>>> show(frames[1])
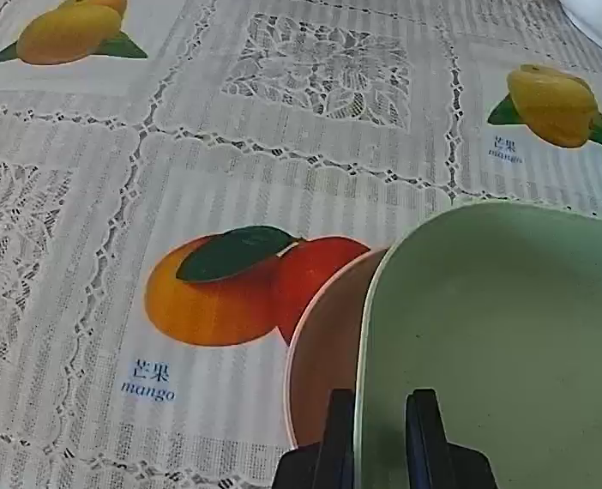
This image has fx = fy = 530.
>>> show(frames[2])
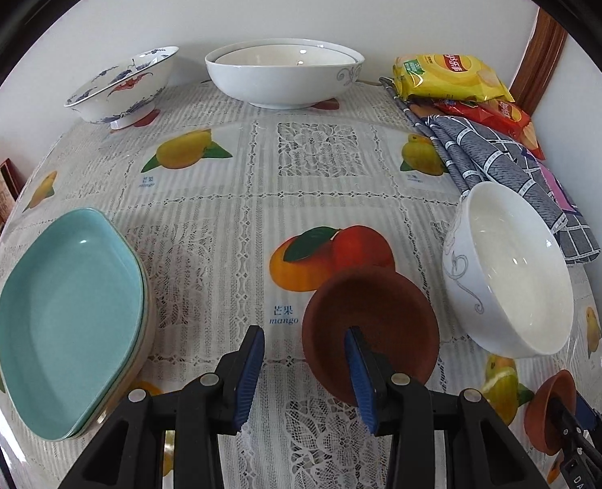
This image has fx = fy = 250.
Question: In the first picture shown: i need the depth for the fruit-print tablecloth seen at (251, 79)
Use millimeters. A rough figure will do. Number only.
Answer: 224

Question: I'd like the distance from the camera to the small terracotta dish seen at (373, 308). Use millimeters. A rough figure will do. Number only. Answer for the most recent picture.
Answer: 126

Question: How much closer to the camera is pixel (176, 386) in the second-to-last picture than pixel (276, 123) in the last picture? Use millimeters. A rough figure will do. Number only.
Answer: 85

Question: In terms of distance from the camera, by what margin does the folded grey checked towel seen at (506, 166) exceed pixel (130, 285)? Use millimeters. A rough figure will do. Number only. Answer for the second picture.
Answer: 36

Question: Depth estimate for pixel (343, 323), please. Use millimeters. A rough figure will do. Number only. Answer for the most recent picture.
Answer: 121

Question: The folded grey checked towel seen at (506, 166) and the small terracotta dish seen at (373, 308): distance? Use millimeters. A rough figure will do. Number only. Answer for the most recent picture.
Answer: 184

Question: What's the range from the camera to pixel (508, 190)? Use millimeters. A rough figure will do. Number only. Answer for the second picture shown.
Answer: 135

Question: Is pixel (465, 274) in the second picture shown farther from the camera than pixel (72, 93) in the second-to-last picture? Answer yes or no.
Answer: no

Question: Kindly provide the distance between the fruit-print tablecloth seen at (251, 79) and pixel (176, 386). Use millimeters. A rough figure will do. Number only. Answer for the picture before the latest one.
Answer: 135

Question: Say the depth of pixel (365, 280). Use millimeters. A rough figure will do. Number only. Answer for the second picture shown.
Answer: 126

